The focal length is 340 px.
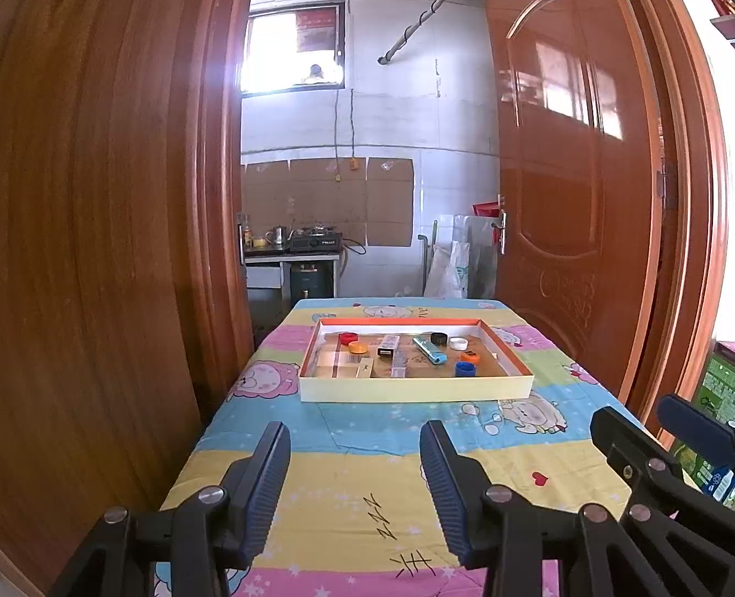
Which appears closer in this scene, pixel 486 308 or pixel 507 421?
pixel 507 421

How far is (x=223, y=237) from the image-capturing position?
1.437 ft

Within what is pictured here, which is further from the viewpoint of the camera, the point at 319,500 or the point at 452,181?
the point at 452,181

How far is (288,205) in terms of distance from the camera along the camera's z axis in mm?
2389

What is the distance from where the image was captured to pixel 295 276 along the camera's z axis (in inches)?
81.87

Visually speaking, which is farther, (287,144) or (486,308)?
(287,144)

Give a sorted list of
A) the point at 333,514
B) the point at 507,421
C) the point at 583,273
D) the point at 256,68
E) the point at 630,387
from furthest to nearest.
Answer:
the point at 256,68, the point at 583,273, the point at 630,387, the point at 507,421, the point at 333,514

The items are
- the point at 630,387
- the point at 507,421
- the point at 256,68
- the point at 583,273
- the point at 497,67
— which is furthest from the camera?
the point at 256,68

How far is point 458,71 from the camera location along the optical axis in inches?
84.92

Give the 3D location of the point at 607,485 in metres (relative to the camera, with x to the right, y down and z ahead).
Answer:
(0.235, 0.169, 0.225)

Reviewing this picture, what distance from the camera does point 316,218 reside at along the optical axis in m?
2.416

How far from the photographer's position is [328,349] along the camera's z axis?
0.535 metres

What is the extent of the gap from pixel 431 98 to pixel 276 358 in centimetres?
245.0

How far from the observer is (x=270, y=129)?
2.249m

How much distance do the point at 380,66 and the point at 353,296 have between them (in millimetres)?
1831

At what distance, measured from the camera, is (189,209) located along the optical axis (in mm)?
368

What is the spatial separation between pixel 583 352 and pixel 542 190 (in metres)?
0.540

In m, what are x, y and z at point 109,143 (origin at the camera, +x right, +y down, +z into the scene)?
(-0.206, -0.136, 0.194)

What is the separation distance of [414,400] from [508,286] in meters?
1.052

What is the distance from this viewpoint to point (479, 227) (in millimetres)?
2398

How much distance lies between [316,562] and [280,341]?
0.427 metres

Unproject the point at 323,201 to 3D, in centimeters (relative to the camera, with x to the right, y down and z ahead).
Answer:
(-31.5, -71.6, 239.3)

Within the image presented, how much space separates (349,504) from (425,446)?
173mm
